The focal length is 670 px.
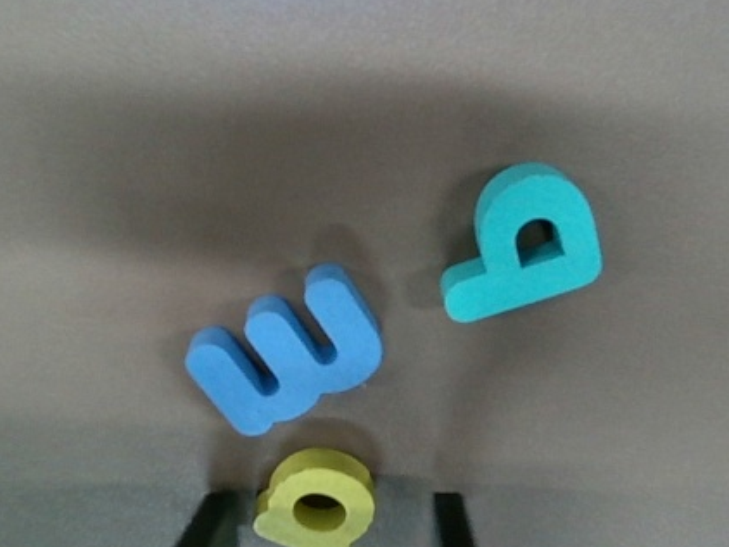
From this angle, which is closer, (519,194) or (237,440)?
(519,194)

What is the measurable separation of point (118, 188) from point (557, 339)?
93 millimetres

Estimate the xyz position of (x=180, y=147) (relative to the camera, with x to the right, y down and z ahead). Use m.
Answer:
(-0.033, -0.023, 0.121)

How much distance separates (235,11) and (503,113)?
50 millimetres

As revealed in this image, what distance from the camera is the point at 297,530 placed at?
0.15 meters

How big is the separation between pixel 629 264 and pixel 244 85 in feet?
0.27

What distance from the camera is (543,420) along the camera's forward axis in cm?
15.0

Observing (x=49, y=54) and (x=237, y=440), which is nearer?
(x=49, y=54)

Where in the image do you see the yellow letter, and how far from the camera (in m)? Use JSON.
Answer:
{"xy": [315, 502], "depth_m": 0.156}

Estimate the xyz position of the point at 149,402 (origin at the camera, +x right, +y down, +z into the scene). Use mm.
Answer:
(-45, 27, 142)

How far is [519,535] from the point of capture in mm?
163

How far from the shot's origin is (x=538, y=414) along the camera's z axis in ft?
0.49

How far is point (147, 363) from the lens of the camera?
138 millimetres

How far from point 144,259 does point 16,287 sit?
0.084ft

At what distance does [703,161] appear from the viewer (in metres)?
0.13

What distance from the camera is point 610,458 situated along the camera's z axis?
6.10 inches

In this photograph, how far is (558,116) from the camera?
0.403 feet
